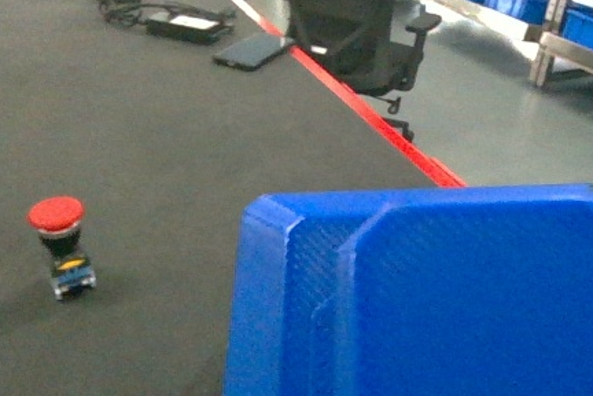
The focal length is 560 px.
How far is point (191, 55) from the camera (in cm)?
97.7
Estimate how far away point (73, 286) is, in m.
0.46
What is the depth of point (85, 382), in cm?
39.5
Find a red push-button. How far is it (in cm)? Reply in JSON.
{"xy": [61, 244], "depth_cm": 43.5}
